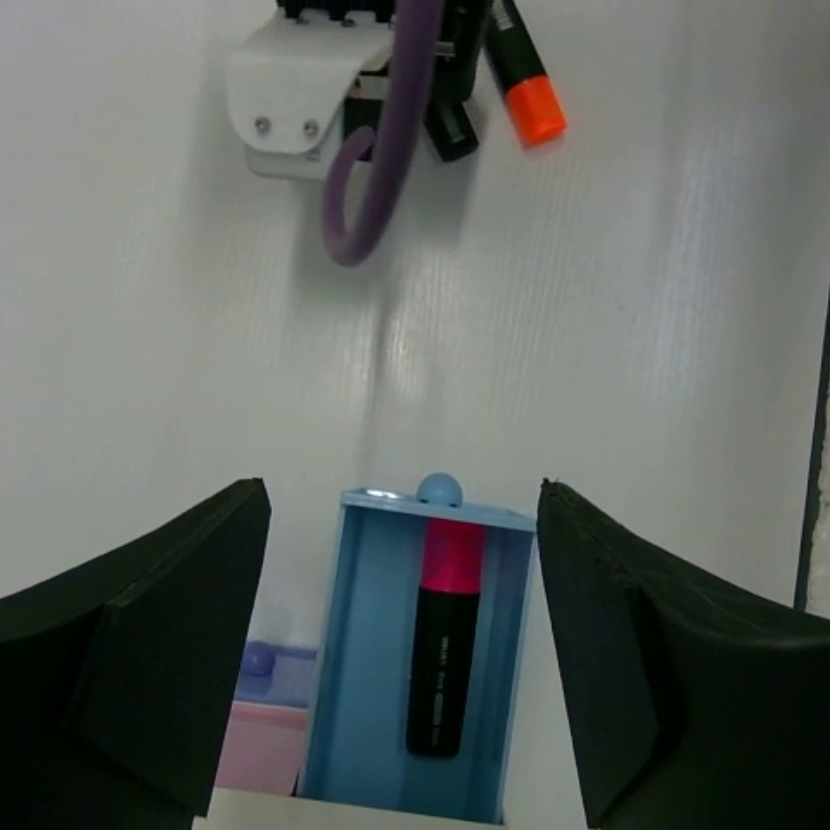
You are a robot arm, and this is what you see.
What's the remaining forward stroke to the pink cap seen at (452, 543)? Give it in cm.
6.4
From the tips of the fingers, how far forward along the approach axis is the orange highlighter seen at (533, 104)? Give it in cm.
31.1
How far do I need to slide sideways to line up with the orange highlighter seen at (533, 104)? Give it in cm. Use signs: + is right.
+7.2
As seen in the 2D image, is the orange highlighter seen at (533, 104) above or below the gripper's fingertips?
above
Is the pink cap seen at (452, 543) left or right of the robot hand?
right
